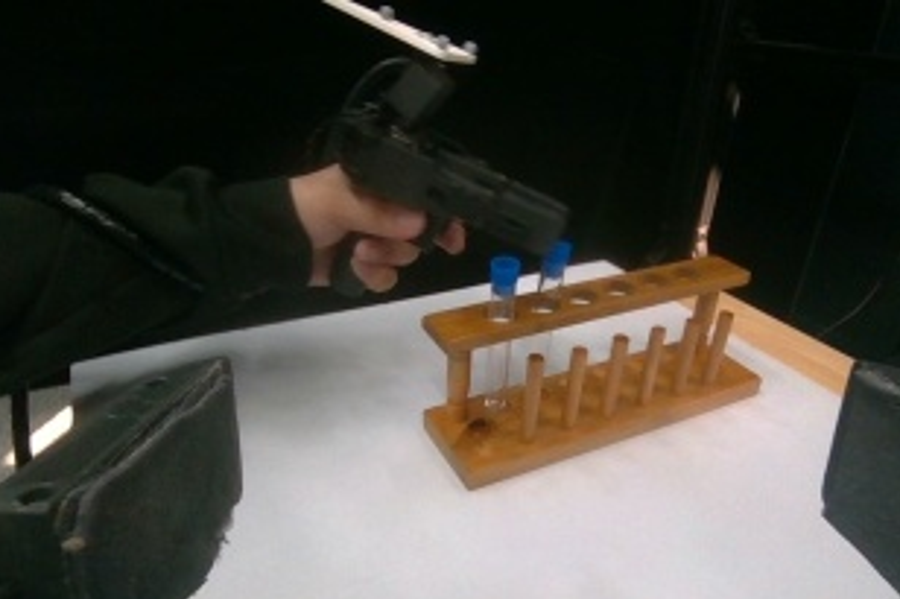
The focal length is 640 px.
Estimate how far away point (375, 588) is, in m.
0.312
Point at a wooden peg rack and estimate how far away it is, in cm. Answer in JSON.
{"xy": [574, 413], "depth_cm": 39.5}
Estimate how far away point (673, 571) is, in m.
0.325
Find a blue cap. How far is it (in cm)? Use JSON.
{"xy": [504, 267], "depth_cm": 35.5}
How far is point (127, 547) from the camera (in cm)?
6.5
